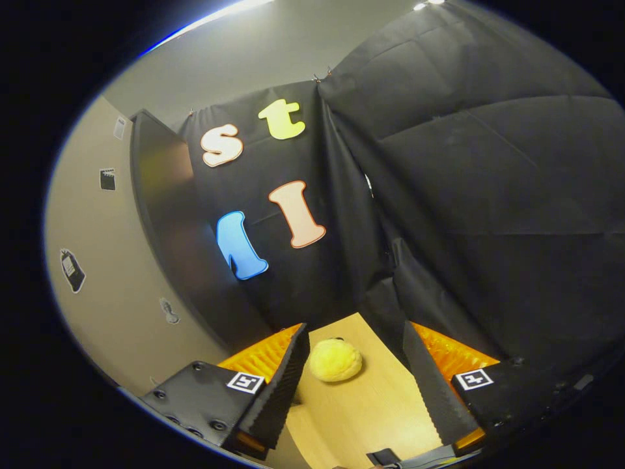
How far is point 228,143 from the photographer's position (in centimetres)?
85.8

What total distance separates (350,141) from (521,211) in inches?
31.42

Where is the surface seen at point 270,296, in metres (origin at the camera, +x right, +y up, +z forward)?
(-0.195, -0.306, 0.878)

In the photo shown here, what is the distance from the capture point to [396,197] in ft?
2.46

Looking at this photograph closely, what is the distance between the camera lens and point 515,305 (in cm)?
36.0

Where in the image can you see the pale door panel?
(112, 293)

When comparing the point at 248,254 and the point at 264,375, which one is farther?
the point at 248,254

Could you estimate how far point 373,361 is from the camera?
0.51 m

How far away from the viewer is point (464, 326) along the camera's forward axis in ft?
1.84

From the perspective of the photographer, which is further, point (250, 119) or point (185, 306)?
point (250, 119)

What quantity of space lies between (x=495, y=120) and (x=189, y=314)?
0.81 m

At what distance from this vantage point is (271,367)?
0.09m

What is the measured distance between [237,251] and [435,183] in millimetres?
800

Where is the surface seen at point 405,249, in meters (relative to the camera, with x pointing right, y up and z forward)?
(0.397, -0.071, 0.826)

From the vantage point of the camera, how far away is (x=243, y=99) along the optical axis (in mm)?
874

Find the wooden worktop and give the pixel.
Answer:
[366,417]

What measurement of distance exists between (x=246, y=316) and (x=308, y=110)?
1.14 meters

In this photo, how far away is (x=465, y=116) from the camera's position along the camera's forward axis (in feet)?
1.18

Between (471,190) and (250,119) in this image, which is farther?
(250,119)
